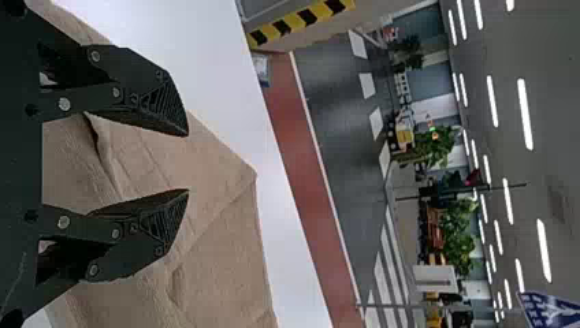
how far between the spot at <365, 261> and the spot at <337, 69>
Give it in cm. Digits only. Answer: 291
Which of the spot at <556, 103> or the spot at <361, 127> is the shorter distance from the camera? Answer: spot at <556, 103>
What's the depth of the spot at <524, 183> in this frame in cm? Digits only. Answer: 585
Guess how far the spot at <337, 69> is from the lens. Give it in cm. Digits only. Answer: 467
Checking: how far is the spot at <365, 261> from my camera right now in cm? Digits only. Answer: 400
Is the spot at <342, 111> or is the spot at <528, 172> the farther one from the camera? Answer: spot at <528, 172>
